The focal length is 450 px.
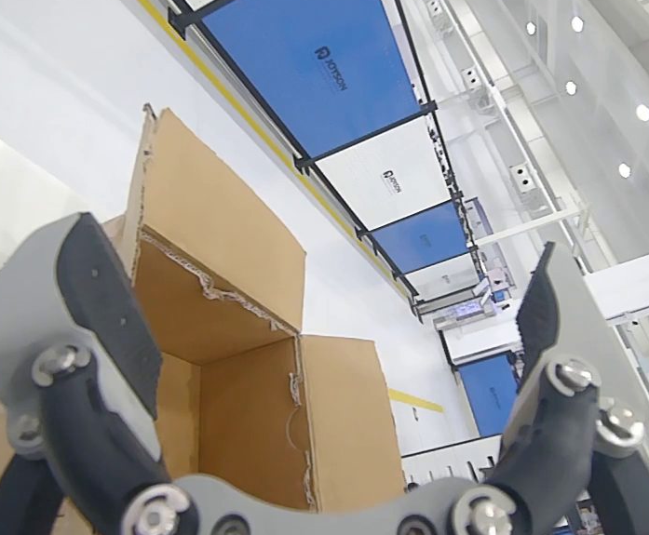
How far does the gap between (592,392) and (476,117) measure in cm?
765.7

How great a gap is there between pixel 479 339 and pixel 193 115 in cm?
500.6

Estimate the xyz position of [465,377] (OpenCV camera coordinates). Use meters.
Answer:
(1.865, 1.453, 6.037)

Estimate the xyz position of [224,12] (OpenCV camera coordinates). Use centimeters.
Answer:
(-52.3, -133.3, 218.8)

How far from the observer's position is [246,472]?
53.3 cm

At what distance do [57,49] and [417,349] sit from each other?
439.7 cm

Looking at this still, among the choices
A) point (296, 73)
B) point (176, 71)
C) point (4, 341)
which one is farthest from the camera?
point (296, 73)

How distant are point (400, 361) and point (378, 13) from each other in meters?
2.991

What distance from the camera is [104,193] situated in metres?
1.447

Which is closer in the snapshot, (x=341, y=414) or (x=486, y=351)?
(x=341, y=414)

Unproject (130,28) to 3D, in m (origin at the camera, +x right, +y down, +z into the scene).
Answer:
(-0.857, -1.052, 1.835)

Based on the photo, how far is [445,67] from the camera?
6909mm

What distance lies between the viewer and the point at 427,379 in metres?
4.908

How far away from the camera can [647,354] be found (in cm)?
621.9

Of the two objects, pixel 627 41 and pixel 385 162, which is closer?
pixel 385 162

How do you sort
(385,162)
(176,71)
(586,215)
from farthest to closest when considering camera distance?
1. (586,215)
2. (385,162)
3. (176,71)

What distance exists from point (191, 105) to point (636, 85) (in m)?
5.816

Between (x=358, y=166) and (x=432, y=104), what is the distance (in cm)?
73.2

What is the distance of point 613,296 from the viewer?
198.76 inches

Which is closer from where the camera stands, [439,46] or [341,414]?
[341,414]

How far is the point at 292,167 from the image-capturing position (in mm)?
3211

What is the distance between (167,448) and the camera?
1.729 feet

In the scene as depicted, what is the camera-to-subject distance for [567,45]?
6180 millimetres
